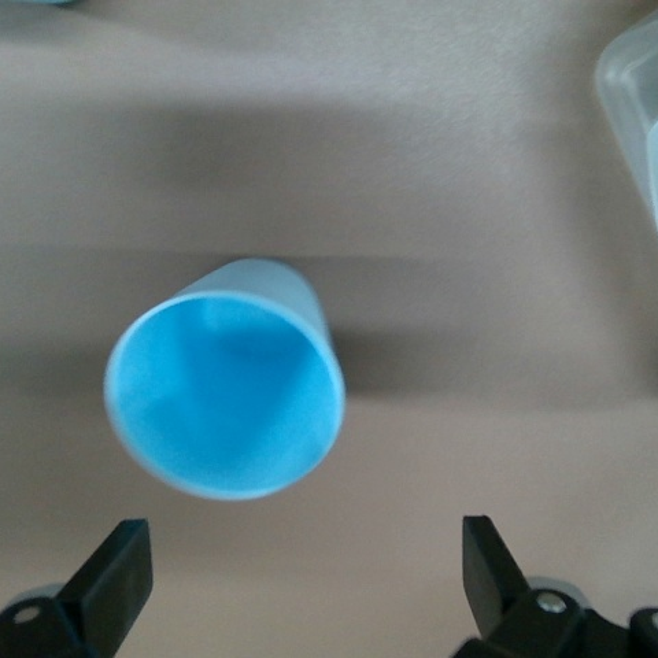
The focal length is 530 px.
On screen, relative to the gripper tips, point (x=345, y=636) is lower.
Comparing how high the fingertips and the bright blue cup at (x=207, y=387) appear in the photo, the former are lower.
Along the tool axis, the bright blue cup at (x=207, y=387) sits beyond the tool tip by 2.7 in.
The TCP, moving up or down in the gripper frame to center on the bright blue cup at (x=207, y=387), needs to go 1.1 in up.
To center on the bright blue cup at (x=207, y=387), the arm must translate left.
